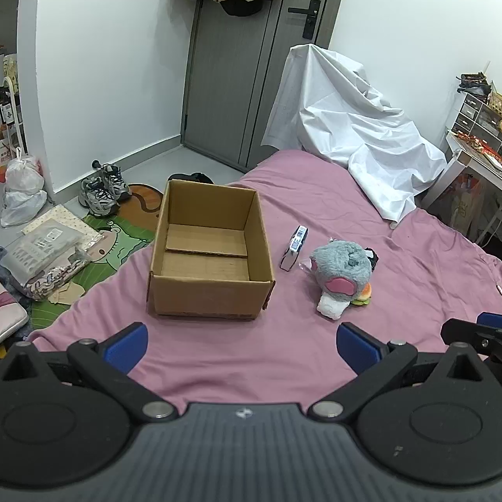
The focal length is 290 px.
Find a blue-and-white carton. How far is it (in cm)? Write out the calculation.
Location: (294, 246)
Opposite edges: (284, 270), (304, 226)
Size in pixels = √((304 - 284)² + (270 - 226)²) = 48 px
True size ≈ 8.4 cm
Depth = focal length × true size / size in pixels = 290 × 8.4 / 48 = 50.8 cm
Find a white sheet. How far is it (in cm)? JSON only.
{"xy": [347, 124], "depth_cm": 86.1}
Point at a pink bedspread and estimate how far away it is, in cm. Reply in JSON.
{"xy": [324, 213], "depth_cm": 61.8}
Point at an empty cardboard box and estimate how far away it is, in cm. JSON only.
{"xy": [209, 254], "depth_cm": 47.3}
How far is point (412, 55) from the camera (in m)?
0.804
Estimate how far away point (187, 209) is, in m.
0.481
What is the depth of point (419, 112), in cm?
92.2
